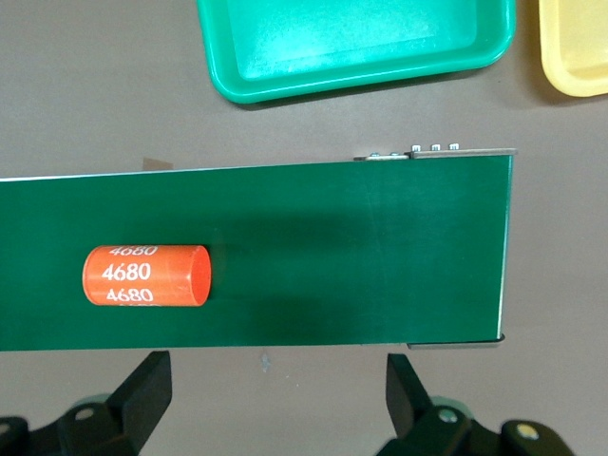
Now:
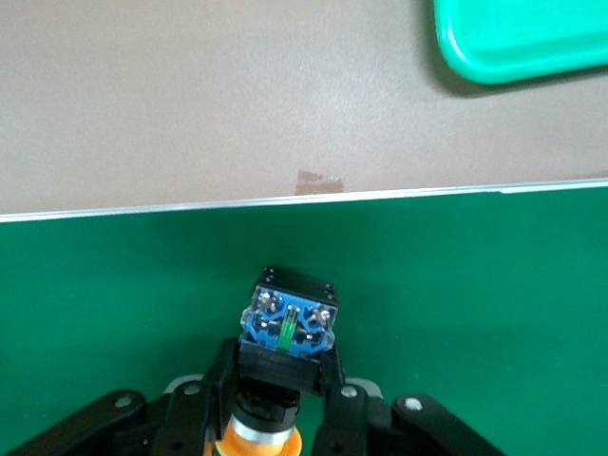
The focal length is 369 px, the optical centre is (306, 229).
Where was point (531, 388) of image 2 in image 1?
[246, 286]
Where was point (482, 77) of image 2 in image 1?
[241, 99]
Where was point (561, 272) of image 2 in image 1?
[254, 217]
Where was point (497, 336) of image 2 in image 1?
[222, 255]
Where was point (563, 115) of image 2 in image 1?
[310, 122]
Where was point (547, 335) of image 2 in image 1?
[251, 255]
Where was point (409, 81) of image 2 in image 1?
[209, 99]
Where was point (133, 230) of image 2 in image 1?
[17, 188]
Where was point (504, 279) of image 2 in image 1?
[222, 221]
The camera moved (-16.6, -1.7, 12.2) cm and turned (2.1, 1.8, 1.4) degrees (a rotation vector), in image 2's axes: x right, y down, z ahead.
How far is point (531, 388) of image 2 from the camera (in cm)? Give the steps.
In image 1: (246, 286)
Lens distortion: small
Without the rotation = (246, 286) rotated by (-2.1, -1.8, -1.4) degrees = (235, 302)
Disparity in x = 235 - 531 = -296 px
Pixels from centre = 235 - 306 = -71 px
Depth = (focal length · move right - pixels from centre · move ahead) / disparity = (369 · (-16.6) - (-71) · 12.2) / (-296) = (-6125.4 - (-866.2)) / (-296) = -5259.2 / (-296) = 17.8 cm
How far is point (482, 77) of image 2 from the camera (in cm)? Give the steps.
In image 1: (241, 99)
Lens distortion: small
Without the rotation = (241, 99) rotated by (-2.1, -1.8, -1.4) degrees = (227, 115)
Disparity in x = 227 - 482 = -255 px
Pixels from centre = 227 - 306 = -79 px
Depth = (focal length · move right - pixels from centre · move ahead) / disparity = (369 · (-16.6) - (-79) · 12.2) / (-255) = (-6125.4 - (-963.8)) / (-255) = -5161.6 / (-255) = 20.2 cm
